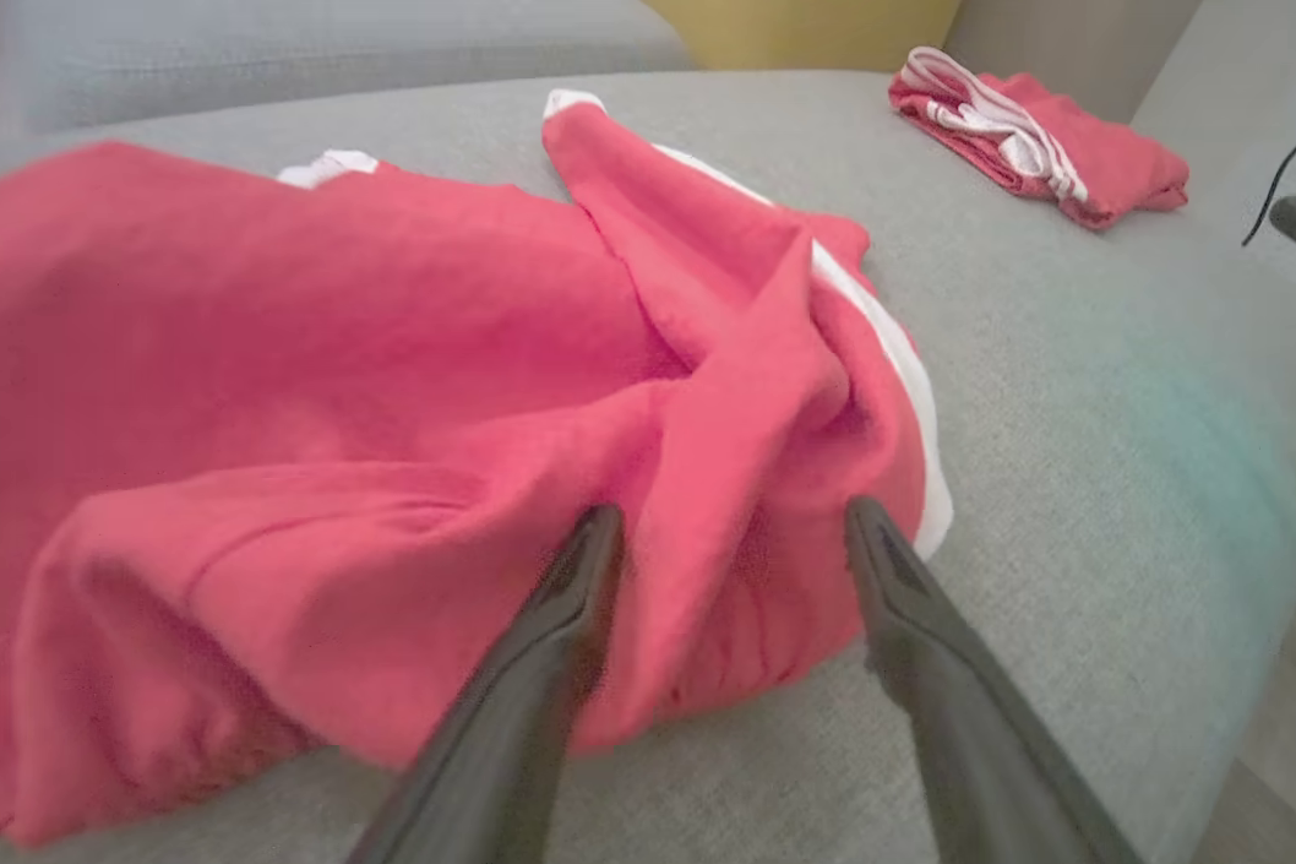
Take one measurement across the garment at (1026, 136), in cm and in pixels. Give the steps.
Actual span ≈ 21.8 cm
Edges: (901, 71), (1167, 210)
Span in pixels = √((1167 − 901)² + (210 − 71)²) = 300 px
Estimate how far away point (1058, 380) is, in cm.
24.6
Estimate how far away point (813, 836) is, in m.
0.126
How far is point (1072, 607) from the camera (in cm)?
18.1
